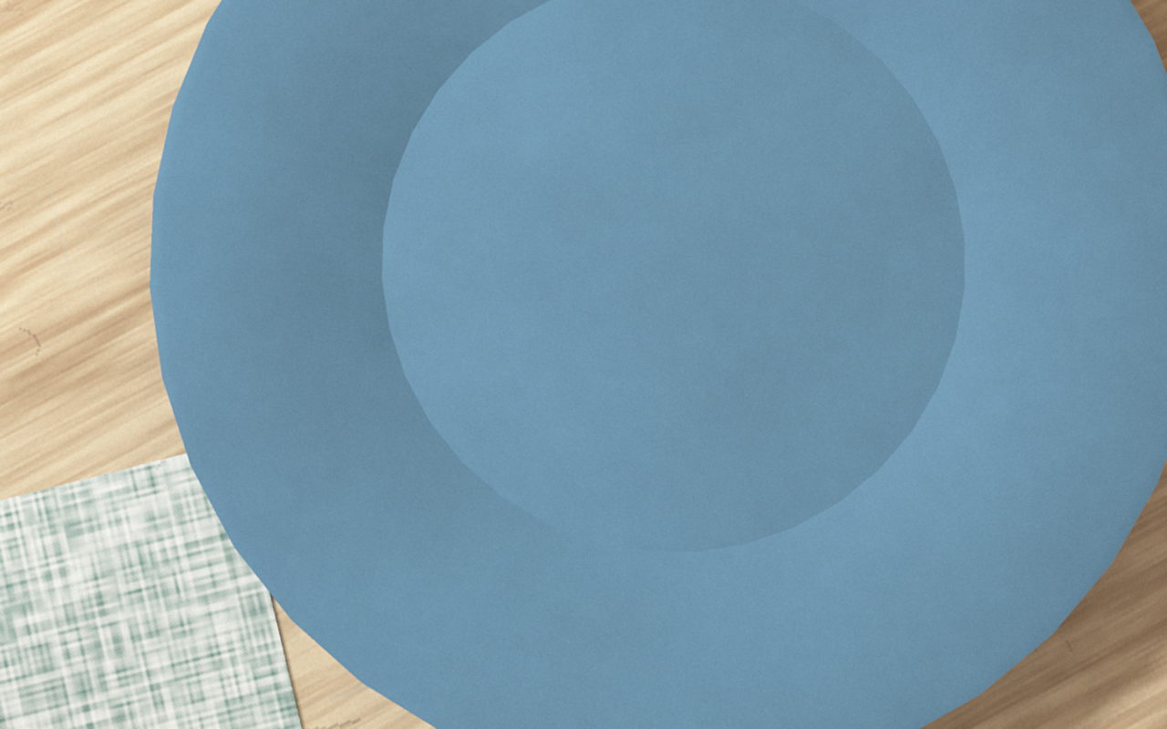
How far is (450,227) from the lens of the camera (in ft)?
1.111

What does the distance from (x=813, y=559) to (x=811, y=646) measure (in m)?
0.020

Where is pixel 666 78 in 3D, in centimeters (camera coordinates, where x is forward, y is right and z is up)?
(34.1, 2.0, 6.8)

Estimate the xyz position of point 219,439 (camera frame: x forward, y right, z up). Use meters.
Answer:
(0.323, -0.082, -0.017)

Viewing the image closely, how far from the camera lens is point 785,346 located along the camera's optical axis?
337 mm

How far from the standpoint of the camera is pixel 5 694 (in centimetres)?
33.5

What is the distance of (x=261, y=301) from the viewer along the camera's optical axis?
0.329 metres

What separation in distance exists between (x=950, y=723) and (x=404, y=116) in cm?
19.1

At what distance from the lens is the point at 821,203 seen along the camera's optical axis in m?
0.339

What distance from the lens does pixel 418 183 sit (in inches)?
13.36

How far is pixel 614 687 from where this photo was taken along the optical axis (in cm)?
32.2

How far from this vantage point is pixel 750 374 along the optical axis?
0.336 metres

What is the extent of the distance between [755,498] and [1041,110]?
0.367ft

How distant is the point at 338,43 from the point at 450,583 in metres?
0.127

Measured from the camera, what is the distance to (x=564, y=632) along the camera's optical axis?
0.325 m

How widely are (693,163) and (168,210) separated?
121 mm

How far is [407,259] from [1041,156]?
0.150 metres

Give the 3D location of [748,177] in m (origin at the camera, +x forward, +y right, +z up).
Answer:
(0.339, 0.039, 0.044)
